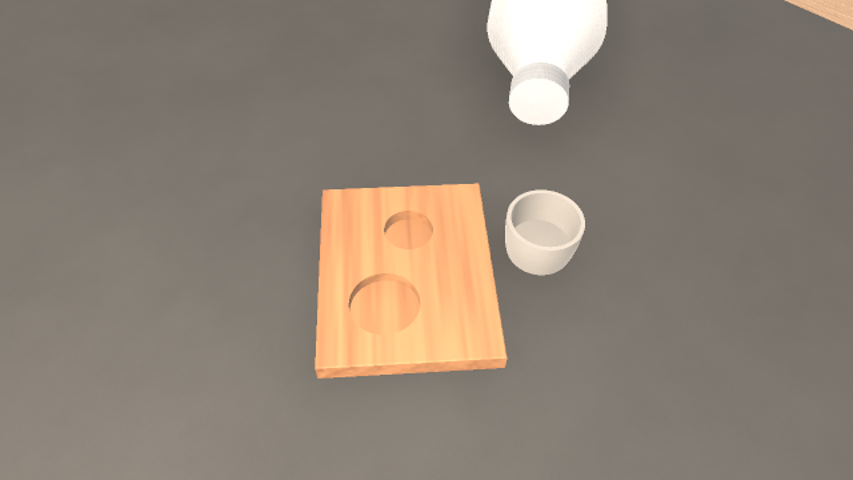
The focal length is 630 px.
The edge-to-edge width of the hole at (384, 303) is 1.2 inches.
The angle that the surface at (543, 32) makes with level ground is 27°.
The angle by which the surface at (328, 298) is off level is 0°.
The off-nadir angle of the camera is 37°.
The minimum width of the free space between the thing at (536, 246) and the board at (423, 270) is 0.3 inches.
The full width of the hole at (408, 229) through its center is 0.9 inches.
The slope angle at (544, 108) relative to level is 90°.
